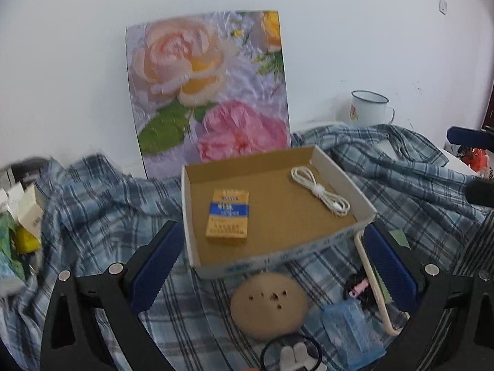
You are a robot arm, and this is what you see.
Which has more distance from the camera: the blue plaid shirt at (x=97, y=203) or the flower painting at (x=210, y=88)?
flower painting

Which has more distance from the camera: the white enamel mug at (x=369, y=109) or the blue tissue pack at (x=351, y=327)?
white enamel mug

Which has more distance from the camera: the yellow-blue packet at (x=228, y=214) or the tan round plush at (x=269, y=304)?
yellow-blue packet

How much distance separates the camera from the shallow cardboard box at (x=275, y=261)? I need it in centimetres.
23.3

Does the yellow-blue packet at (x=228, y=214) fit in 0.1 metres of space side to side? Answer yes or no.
yes

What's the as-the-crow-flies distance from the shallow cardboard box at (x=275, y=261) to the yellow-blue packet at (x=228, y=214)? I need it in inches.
3.6

